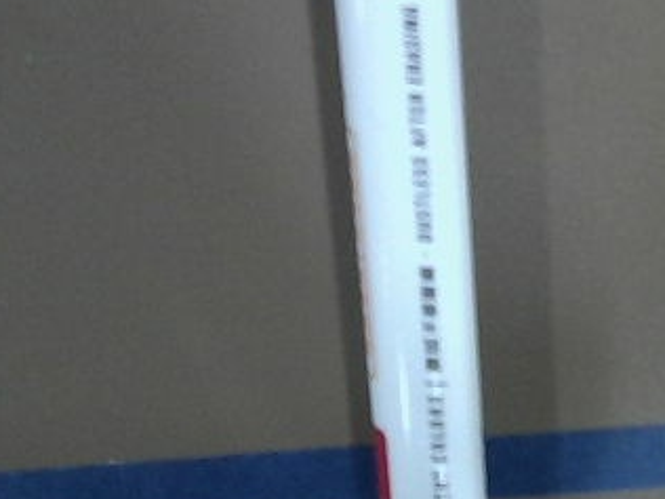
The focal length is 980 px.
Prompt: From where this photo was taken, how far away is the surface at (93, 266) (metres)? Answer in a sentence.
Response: The depth is 0.141 m.

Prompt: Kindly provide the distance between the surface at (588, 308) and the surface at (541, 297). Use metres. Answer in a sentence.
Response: I'd say 0.007 m.

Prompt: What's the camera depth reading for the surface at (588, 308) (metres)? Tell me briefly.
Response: Looks like 0.137 m.

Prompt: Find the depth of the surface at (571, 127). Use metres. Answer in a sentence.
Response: Its depth is about 0.132 m.

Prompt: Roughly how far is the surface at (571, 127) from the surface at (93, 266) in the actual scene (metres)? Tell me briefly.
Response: Looks like 0.070 m.

